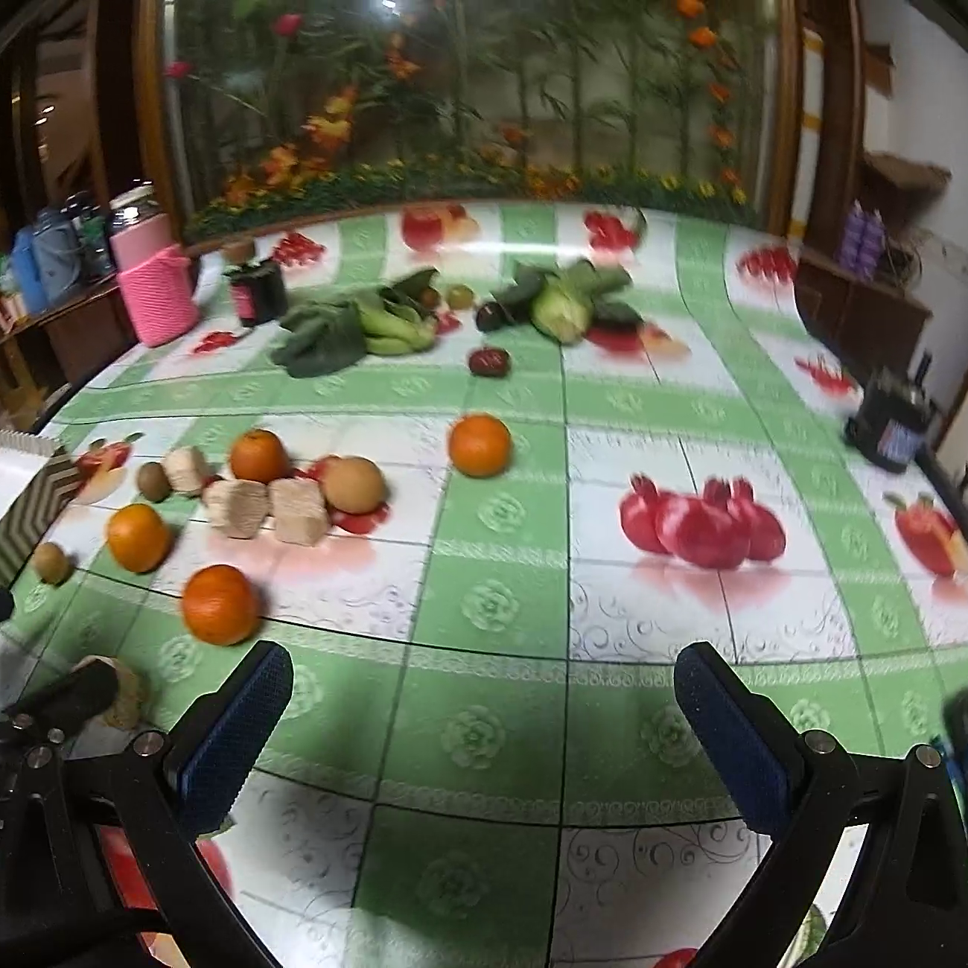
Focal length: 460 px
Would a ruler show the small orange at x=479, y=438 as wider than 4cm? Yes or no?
No
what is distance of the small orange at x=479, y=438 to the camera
20.9cm
